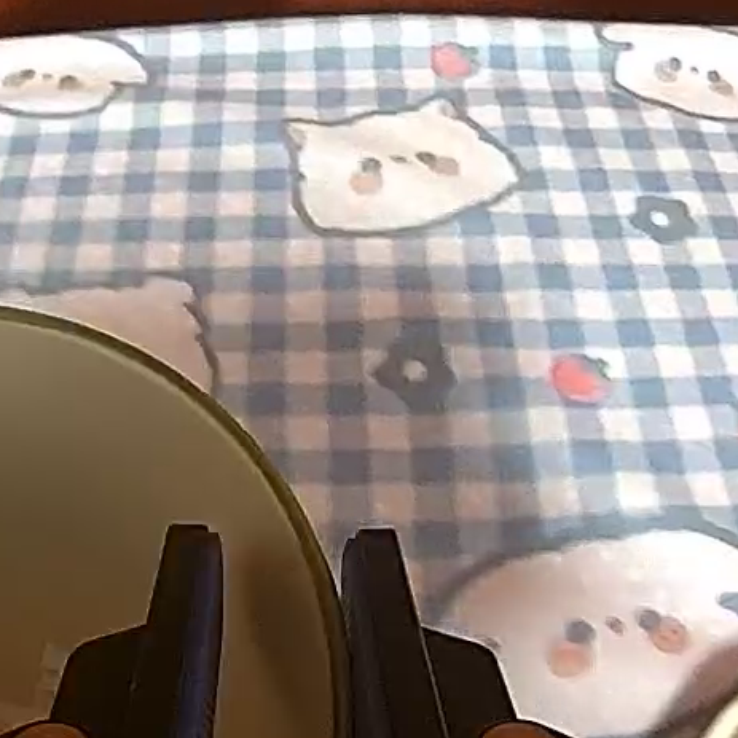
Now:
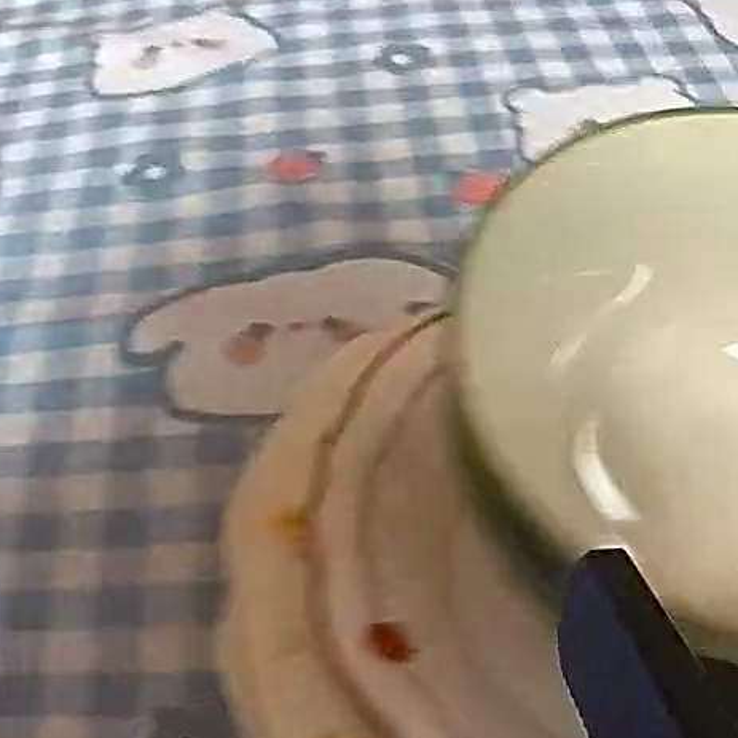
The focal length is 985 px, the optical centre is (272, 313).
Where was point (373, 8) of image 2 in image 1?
[615, 131]
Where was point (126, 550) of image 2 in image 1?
out of view
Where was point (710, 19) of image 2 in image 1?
out of view
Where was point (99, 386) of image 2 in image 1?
hidden
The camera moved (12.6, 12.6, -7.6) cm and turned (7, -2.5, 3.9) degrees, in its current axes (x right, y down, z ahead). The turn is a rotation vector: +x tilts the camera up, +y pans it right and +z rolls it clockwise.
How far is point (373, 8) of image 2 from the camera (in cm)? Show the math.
Same point in image 1: (615, 131)
Lens distortion: too large to triangulate
Estimated depth ≈ 53.0 cm
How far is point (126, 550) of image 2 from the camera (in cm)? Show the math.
Same point in image 1: out of view, so can't triangulate
Estimated depth ≈ 30.0 cm
